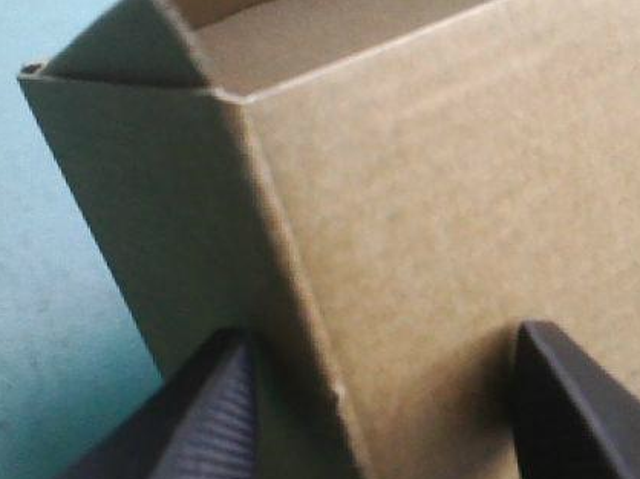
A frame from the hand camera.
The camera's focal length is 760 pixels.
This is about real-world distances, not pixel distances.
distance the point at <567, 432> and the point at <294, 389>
Approximately 1.8 inches.
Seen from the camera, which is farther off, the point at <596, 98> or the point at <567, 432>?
The point at <596, 98> is further away.
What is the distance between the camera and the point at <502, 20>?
Maybe 4.4 inches.
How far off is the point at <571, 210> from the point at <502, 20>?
Looks like 1.4 inches.
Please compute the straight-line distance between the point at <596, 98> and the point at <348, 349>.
It's about 2.4 inches.
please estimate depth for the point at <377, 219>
4.3 inches from the camera.
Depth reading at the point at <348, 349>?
It's roughly 4.4 inches from the lens.
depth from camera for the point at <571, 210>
Somewhere near 5.1 inches.
